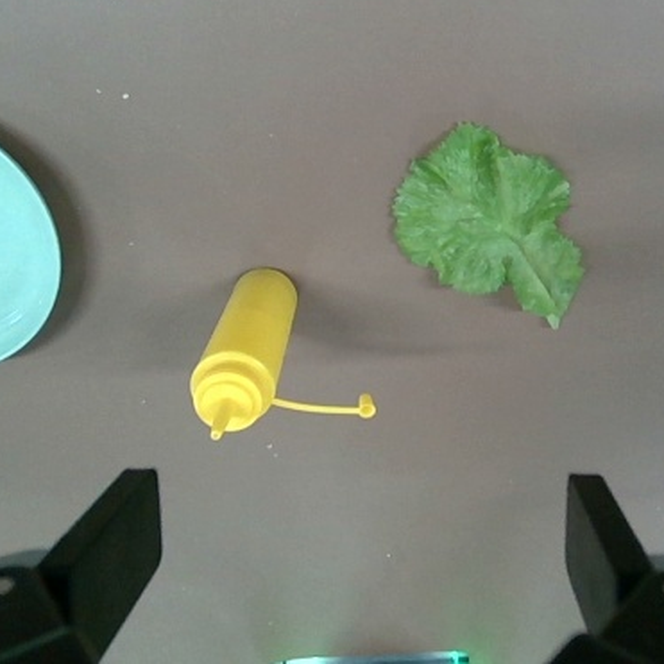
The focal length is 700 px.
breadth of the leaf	144 millimetres
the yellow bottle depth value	376 millimetres
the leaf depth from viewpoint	492 millimetres
